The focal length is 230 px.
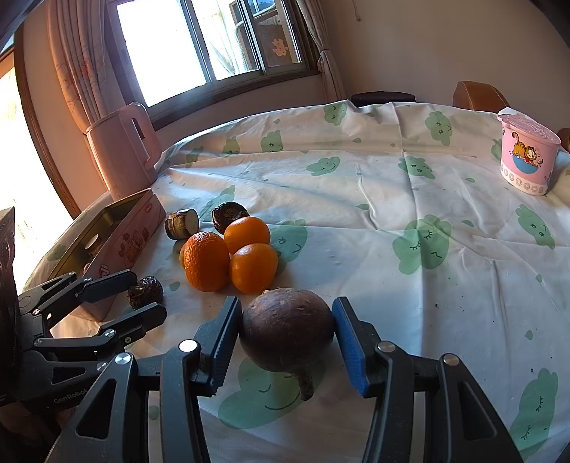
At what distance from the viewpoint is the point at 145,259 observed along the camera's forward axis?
239mm

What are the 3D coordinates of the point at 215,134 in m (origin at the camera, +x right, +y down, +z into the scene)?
(-0.147, -0.209, 0.445)

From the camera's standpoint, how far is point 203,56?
112.8 cm

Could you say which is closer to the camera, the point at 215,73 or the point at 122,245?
the point at 122,245

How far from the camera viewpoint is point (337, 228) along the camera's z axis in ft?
0.649

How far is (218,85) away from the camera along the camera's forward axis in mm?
1295

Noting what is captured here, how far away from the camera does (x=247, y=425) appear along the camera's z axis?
0.090 m

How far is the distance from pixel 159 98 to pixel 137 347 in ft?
4.740

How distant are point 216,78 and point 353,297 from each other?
1677 mm

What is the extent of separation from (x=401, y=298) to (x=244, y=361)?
106mm

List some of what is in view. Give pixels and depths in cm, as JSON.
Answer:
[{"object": "stem", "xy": [305, 386], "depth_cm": 9.7}]

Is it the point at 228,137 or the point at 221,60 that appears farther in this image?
the point at 221,60

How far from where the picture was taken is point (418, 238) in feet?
0.515

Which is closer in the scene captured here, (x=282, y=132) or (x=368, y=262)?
(x=368, y=262)

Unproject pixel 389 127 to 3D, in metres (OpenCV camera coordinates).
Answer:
(0.158, -0.160, 0.298)

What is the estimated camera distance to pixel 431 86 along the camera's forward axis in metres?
1.530

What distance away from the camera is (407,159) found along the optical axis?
269 mm

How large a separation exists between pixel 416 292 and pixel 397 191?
0.121 m
